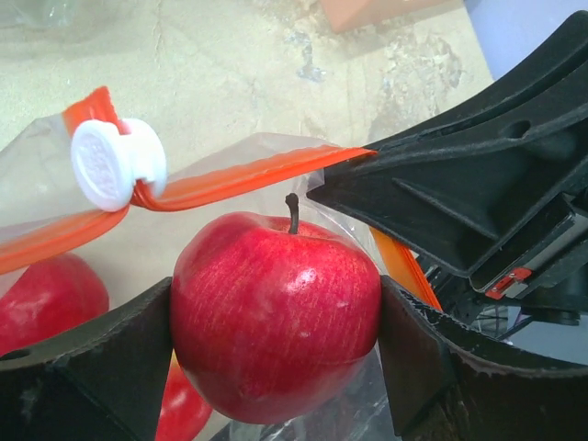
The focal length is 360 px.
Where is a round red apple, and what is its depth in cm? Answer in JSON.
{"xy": [277, 298], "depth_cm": 10.4}
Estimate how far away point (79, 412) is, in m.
0.071
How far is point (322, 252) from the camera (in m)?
0.116
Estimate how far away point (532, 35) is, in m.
0.543
